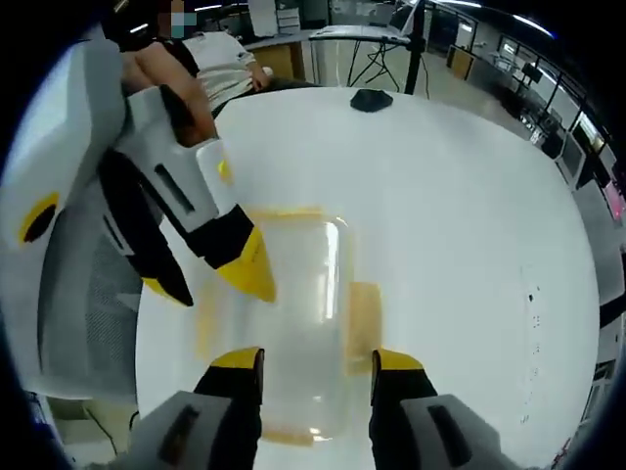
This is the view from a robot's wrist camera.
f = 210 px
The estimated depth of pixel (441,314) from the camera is 18.8 centimetres.
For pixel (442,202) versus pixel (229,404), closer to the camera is pixel (229,404).
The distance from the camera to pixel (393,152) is 28.3 centimetres.
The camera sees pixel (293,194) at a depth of 26.1 centimetres.
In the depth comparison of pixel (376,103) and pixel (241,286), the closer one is pixel (241,286).
